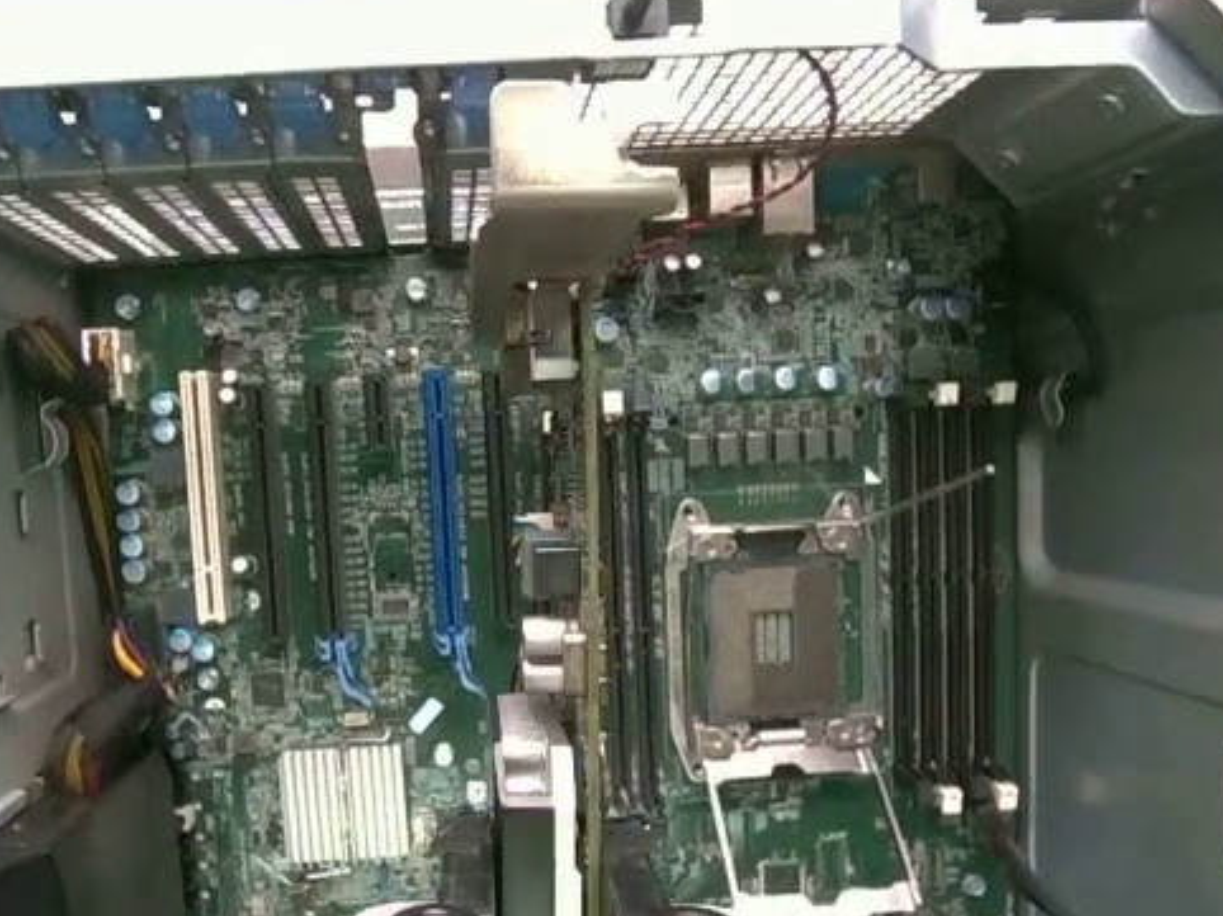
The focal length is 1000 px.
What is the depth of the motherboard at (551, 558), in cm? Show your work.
Real size ≈ 32.2 cm
Edge pixels: (120, 558), (1013, 558)
Apparent size = 1013 - 120 = 893 px
Distance from the camera = focal length · real size / apparent size = 1000 · 32.2 / 893 = 36.1 cm
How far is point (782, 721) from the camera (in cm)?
36.2
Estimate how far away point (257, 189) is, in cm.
26.2
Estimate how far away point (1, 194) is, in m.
0.25
